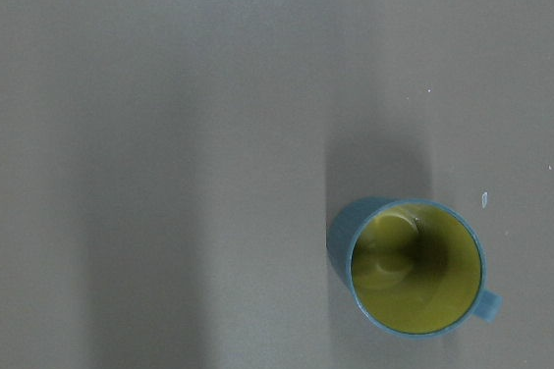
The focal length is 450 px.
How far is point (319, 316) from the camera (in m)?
0.364
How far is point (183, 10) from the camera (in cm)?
36.6
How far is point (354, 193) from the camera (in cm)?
36.6
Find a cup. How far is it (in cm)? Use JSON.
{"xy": [416, 268], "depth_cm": 35.9}
